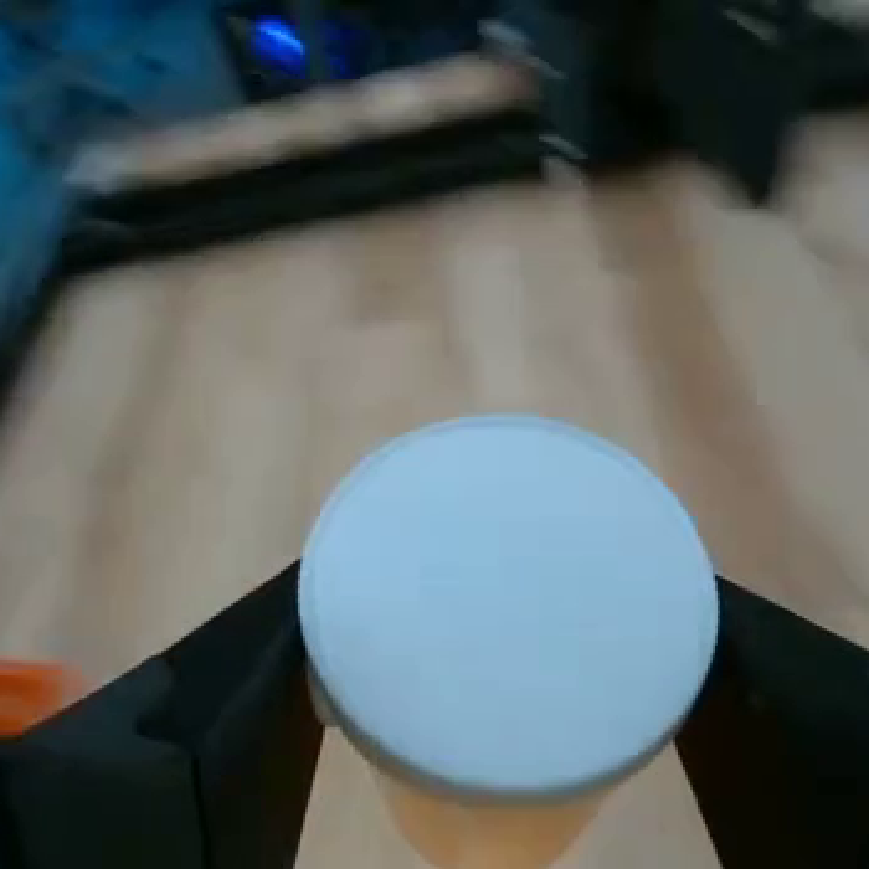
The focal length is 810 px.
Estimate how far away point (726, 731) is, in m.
0.083
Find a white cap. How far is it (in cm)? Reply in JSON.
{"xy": [510, 592], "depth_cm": 8.3}
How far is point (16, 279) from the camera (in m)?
0.475
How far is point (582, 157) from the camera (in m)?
0.430
